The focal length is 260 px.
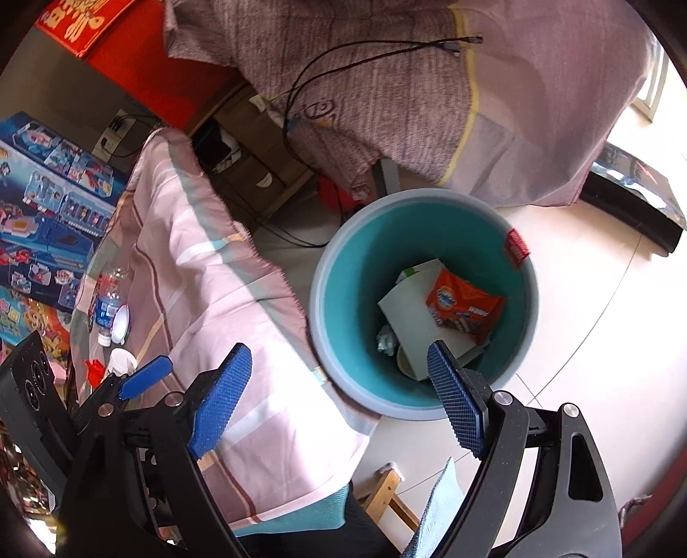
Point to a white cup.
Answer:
(120, 361)

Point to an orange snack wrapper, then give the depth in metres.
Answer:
(464, 307), 0.297 metres

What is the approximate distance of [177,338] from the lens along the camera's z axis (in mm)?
270

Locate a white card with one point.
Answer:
(412,318)

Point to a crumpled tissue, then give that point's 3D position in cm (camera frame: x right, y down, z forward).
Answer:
(387, 339), at (7.1, 9.5, 38.7)

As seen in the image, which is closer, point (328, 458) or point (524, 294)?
point (328, 458)

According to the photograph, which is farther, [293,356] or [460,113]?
[460,113]

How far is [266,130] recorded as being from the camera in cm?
56.2

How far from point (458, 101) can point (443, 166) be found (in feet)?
0.307

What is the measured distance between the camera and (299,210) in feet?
2.893

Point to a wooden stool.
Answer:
[387, 489]

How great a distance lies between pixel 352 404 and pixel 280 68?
0.529 meters

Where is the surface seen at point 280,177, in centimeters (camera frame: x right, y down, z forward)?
(-16.8, -28.0, 69.2)

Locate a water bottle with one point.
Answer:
[107,305]

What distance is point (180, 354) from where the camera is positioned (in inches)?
9.35

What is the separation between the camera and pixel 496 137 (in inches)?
11.03

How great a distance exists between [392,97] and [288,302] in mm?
273

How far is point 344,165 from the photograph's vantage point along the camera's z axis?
1.047ft

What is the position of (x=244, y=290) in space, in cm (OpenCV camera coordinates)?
(-9.3, 1.3, 24.3)

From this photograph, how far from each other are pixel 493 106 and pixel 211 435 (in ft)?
1.343

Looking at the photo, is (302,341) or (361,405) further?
(302,341)

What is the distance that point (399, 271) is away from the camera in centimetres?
41.1

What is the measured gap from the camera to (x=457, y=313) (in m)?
0.301
